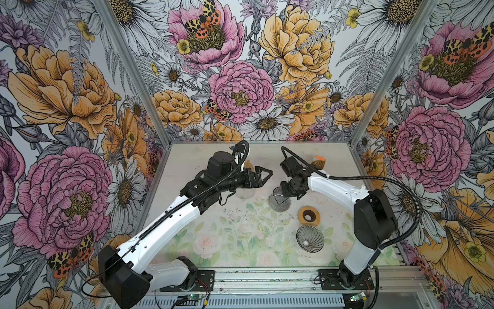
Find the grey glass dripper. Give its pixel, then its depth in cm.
(310, 237), 82.9 cm
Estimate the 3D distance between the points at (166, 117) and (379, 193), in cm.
111.0
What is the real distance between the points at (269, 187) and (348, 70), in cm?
69.5
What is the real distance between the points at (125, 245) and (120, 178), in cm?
53.3
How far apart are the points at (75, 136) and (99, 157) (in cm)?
12.0
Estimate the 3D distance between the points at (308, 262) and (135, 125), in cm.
100.9
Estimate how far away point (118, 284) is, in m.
0.380
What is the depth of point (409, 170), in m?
0.845
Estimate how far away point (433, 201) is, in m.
0.733
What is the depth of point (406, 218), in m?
0.859
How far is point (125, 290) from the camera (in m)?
0.381
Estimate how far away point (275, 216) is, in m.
0.922
